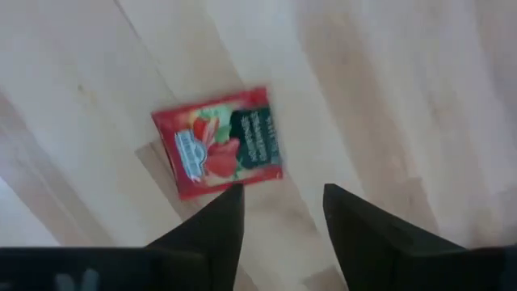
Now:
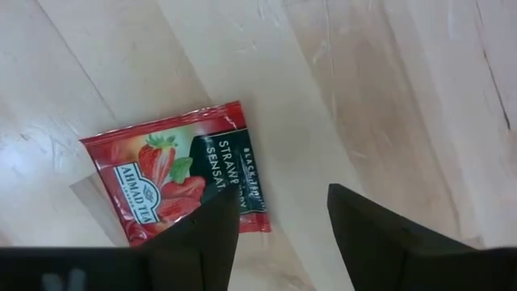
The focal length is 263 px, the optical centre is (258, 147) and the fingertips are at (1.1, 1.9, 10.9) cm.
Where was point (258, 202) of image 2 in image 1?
[275, 157]
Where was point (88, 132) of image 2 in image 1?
[154, 108]
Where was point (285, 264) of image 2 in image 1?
[292, 202]
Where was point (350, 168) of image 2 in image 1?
[336, 130]
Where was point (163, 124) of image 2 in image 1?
[211, 102]
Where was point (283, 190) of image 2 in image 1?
[292, 147]
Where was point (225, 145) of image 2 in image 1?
[254, 116]
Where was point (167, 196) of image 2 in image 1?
[212, 153]
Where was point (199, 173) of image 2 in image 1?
[235, 136]
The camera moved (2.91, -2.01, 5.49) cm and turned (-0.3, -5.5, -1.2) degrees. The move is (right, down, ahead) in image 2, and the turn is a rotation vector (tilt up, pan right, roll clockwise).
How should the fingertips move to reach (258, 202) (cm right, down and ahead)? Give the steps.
In image 1: (275, 157)
Lens distortion: small
Corrected for the turn = (275, 157) rotated by (0.3, 5.5, 1.2) degrees = (300, 156)
Disparity in y = 156 - 202 = -46 px
Pixels from centre = 156 - 147 = 9 px
Depth = (focal length × move down - pixels from centre × move ahead) / disparity = (263 × (-2.01) - 9 × 5.49) / (-46) = (-528.63 - 49.41) / (-46) = -578.04 / (-46) = 12.6 cm
Right of the camera = (x - centre x) × depth / focal length = (258 - 258) × 12.6 / 263 = 0.0 cm
Down from the camera = (y - centre y) × depth / focal length = (202 - 147) × 12.6 / 263 = 2.6 cm
From the fingertips = (right, down, depth) - fingertips = (0.0, 2.6, 12.6) - (1.1, 1.9, 10.9) = (-1.1, 0.7, 1.7) cm
Would the fingertips close on that exact spot? maybe
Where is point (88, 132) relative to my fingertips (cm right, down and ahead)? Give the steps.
In image 1: (154, 108)
Lens distortion: small
Corrected for the turn = (154, 108) rotated by (0.3, 5.5, 1.2) degrees = (183, 106)
Disparity in x = 183 - 88 = 95 px
Pixels from centre = 183 - 258 = -75 px
Depth = (focal length × move right - pixels from centre × move ahead) / disparity = (263 × 2.91 - (-75) × 5.49) / 95 = (765.33 - (-411.75)) / 95 = 1177.08 / 95 = 12.4 cm
Right of the camera = (x - centre x) × depth / focal length = (88 - 258) × 12.4 / 263 = -8.0 cm
Down from the camera = (y - centre y) × depth / focal length = (132 - 147) × 12.4 / 263 = -0.7 cm
From the fingertips = (right, down, depth) - fingertips = (-8.0, -0.7, 12.4) - (1.1, 1.9, 10.9) = (-9.1, -2.6, 1.5) cm
Would the fingertips close on that exact spot? no
